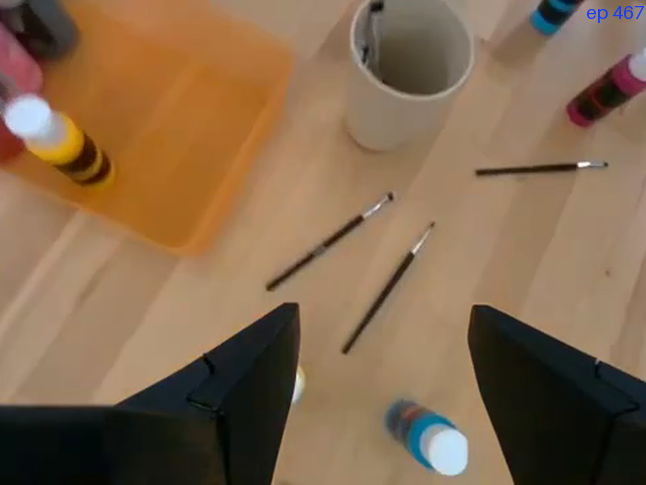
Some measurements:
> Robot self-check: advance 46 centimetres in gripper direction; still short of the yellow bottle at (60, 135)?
no
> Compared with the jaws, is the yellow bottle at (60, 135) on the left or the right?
left
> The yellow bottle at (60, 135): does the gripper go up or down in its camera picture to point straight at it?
up
